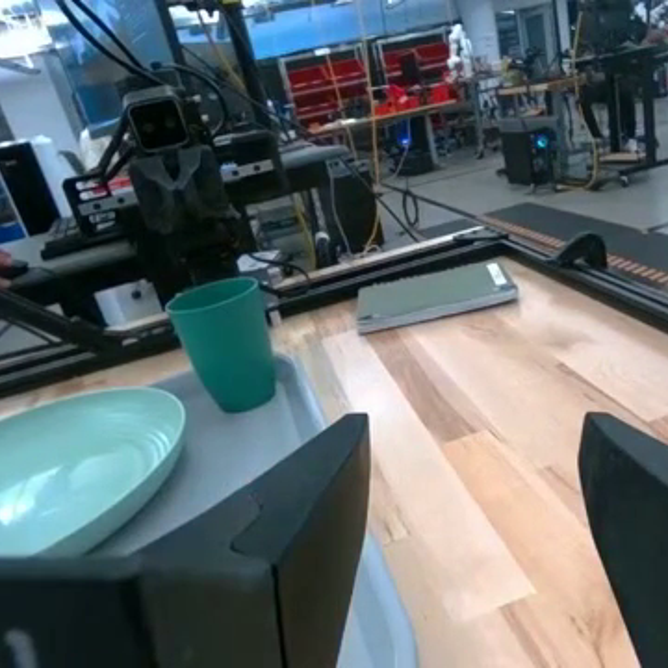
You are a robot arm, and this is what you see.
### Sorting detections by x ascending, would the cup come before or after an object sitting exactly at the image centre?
Before.

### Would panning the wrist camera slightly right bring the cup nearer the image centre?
No.

